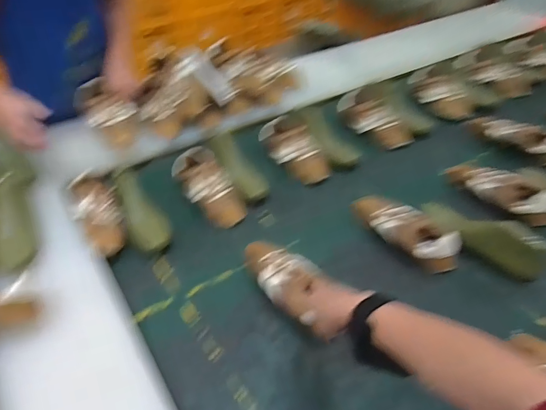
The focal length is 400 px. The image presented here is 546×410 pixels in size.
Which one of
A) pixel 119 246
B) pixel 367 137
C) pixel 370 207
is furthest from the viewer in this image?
pixel 367 137

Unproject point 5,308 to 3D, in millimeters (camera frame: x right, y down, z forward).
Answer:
(-408, 156, 554)

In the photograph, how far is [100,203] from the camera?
2.628ft

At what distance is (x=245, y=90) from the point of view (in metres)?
1.14

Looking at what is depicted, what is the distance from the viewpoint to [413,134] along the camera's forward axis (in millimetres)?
1163

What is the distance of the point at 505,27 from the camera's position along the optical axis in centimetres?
144.2

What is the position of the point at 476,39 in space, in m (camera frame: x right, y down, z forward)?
(0.608, -0.494, 1.355)

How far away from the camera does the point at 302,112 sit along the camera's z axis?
1090 mm

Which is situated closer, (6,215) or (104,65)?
(6,215)

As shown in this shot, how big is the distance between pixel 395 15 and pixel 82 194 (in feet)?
5.01

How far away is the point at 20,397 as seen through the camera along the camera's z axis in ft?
1.64

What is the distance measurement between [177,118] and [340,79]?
691 mm

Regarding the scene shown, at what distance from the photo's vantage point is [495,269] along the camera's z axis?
0.79 metres

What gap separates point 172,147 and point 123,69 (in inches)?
8.92

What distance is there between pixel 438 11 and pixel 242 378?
172.2 cm

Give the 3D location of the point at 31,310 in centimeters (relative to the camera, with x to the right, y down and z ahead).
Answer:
(-38.5, 16.6, 58.4)

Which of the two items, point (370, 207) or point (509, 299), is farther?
point (370, 207)

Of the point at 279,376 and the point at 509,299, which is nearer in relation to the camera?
the point at 279,376

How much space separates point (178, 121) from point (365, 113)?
1.697ft

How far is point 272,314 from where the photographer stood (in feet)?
2.29

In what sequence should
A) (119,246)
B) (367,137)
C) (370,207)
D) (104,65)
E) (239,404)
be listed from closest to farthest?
(239,404) < (119,246) < (370,207) < (104,65) < (367,137)

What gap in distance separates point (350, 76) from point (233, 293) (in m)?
1.02

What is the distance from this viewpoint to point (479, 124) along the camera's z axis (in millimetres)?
1159
